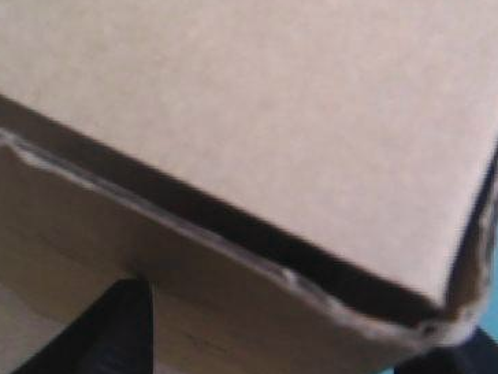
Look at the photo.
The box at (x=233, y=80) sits 0.06 meters from the gripper's fingertips.
